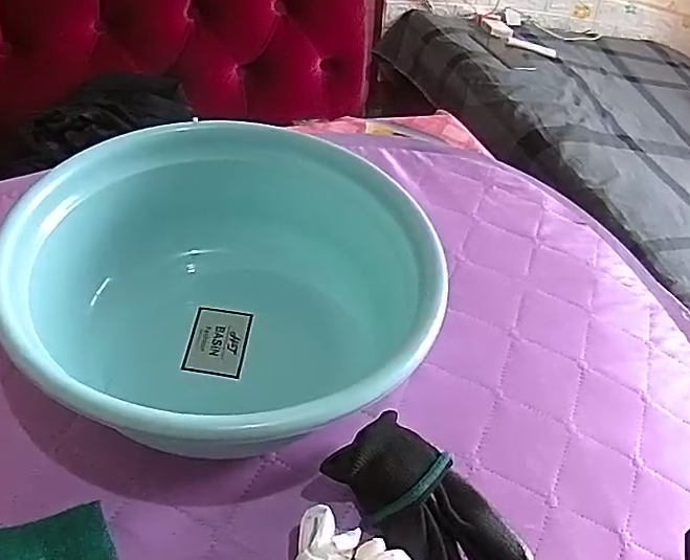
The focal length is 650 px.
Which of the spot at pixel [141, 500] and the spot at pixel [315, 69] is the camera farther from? the spot at pixel [315, 69]
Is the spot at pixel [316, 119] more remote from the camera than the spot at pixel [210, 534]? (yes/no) yes
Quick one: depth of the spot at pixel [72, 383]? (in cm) 28 centimetres
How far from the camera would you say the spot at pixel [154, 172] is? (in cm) 46 centimetres
